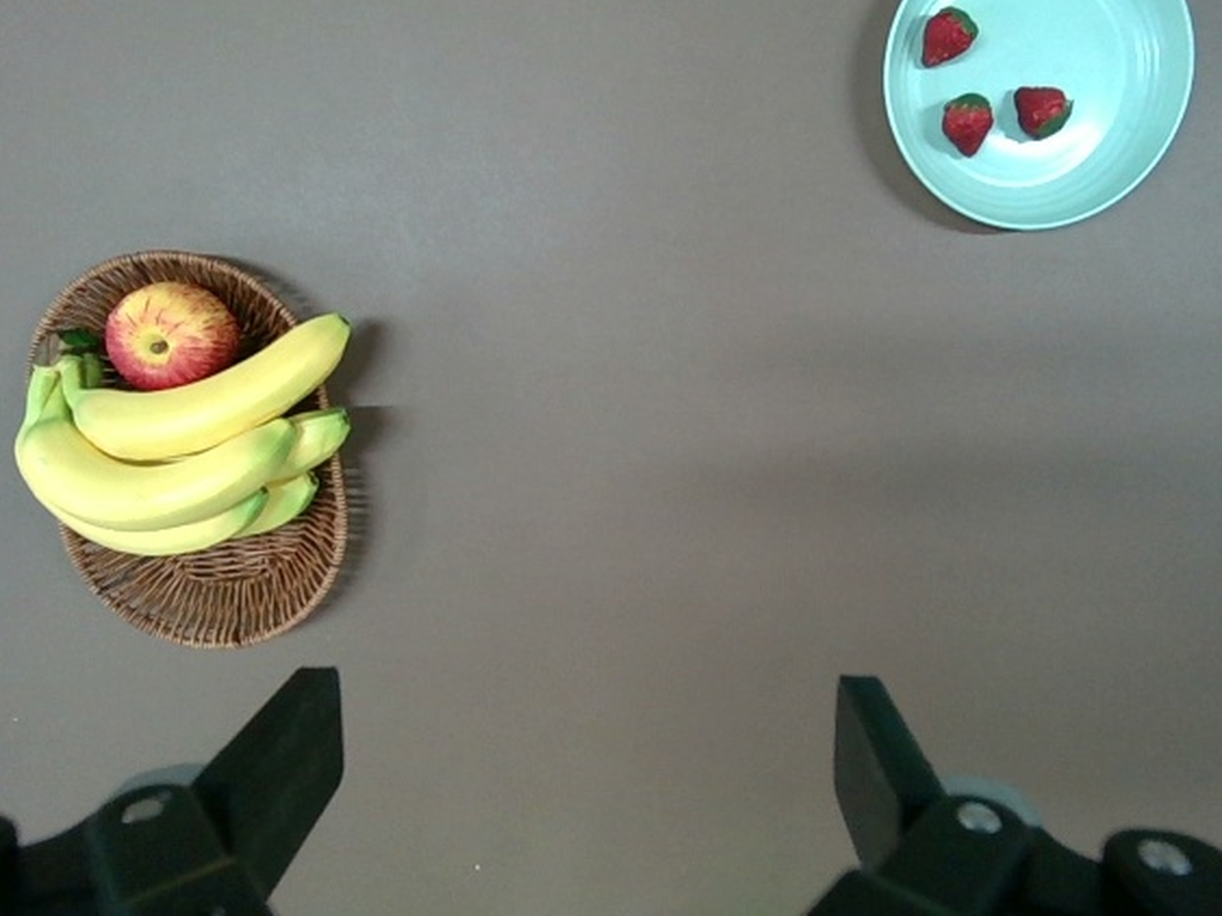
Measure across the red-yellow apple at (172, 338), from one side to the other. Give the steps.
Real size ~ 6.4 cm
Edges: (154, 283), (187, 382)
Size in the image = sqrt((187 - 154)**2 + (382 - 283)**2) = 104 px
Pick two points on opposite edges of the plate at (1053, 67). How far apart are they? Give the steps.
Real size ~ 19.6 cm
Edges: (884, 67), (1192, 67)
Size in the image = 1192 - 884 = 308 px
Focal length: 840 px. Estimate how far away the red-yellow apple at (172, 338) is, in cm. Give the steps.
Distance = focal length * real size / size in the image = 840 * 6.4 / 104 = 51.7 cm
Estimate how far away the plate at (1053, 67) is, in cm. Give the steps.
Distance = focal length * real size / size in the image = 840 * 19.6 / 308 = 53.5 cm
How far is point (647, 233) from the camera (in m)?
0.57
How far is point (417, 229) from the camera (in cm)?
57.5
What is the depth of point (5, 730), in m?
0.64
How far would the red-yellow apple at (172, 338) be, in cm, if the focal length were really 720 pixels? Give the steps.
Distance = focal length * real size / size in the image = 720 * 6.4 / 104 = 44.3 cm
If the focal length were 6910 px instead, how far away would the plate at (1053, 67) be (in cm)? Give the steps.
Distance = focal length * real size / size in the image = 6910 * 19.6 / 308 = 439.7 cm
